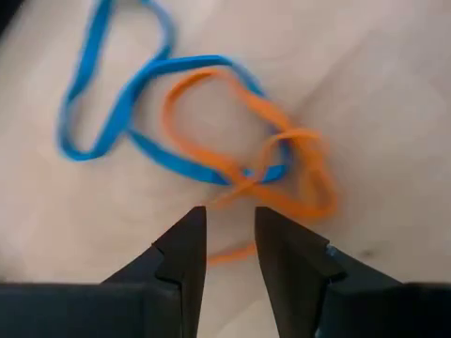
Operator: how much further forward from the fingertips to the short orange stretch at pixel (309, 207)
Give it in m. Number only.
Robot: 0.006
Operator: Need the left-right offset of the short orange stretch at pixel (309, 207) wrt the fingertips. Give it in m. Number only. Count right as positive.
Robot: 0.029
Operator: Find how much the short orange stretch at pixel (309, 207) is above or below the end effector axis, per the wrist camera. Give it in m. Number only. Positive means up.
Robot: 0.004
